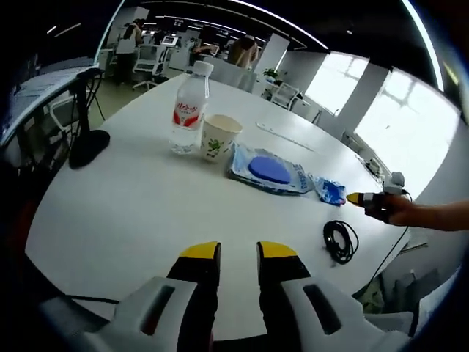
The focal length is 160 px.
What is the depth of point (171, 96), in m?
0.469
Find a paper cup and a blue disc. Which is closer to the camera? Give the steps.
Paper cup: pixel (220, 130), depth ≈ 24.9 cm
Blue disc: pixel (264, 168), depth ≈ 34.4 cm
Depths: 24.9 < 34.4
Closer to the camera: paper cup
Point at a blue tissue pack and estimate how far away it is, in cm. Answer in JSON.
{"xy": [248, 160], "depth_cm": 34.2}
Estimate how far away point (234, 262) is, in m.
0.182
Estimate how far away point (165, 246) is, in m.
0.161
